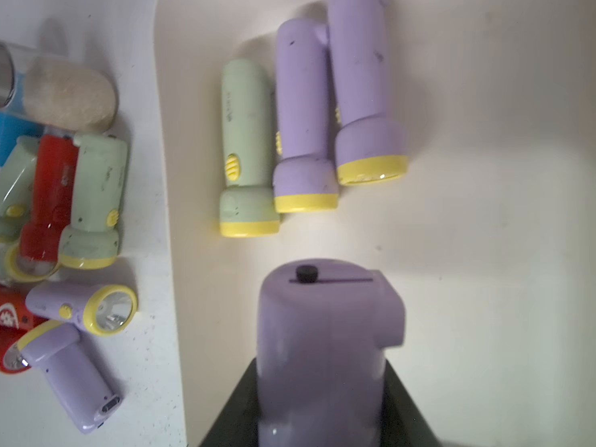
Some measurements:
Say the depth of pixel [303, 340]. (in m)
0.064 metres
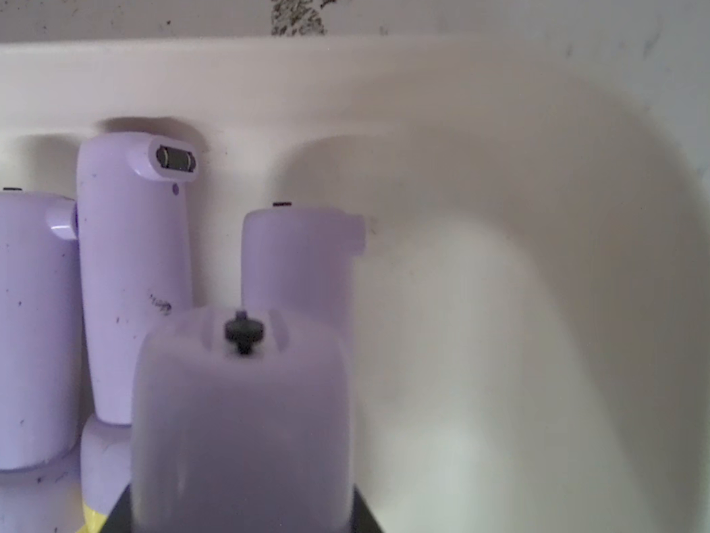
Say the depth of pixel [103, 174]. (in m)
0.123 metres
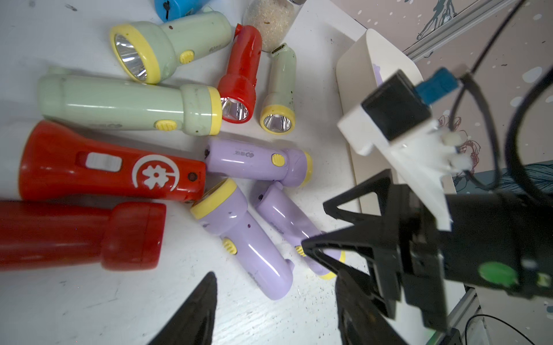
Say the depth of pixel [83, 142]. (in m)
0.128 metres
